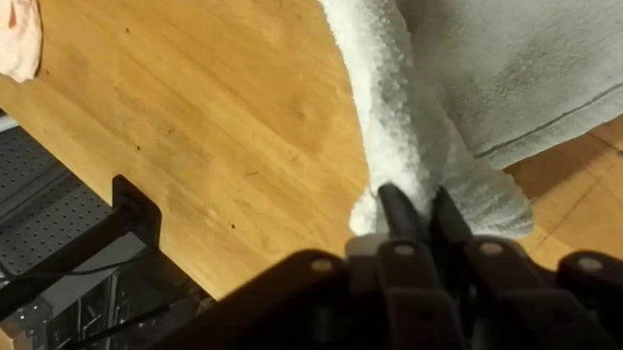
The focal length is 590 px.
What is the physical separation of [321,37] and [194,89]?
0.16 m

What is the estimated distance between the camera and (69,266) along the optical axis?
0.61 m

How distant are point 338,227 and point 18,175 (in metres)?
0.99

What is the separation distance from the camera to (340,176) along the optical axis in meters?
0.46

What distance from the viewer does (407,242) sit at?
0.13 m

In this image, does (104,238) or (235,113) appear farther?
(104,238)

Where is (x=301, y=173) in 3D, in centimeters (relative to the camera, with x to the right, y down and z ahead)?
(-0.8, -0.1, 48.5)

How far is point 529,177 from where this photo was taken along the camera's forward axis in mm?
359

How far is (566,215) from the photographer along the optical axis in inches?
14.12

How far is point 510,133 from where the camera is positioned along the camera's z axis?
33.6 cm

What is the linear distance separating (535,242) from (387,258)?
0.954 feet

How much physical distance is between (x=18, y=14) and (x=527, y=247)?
53.6cm

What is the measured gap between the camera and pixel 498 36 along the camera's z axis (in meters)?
0.31

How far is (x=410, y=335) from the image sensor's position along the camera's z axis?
94 millimetres

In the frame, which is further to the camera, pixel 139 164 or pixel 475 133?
pixel 139 164

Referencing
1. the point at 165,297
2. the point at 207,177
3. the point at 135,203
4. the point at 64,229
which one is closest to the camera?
the point at 207,177

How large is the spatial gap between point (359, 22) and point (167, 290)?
141.7 centimetres

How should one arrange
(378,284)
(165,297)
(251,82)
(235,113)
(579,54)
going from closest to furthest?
(378,284), (579,54), (251,82), (235,113), (165,297)

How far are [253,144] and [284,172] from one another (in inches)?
1.42

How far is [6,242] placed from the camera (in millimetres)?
1169

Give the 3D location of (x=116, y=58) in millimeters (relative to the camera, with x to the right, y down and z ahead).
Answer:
(-188, -113, 563)

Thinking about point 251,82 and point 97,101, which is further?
point 97,101

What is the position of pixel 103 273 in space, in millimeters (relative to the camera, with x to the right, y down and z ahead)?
(-459, 216, 1311)
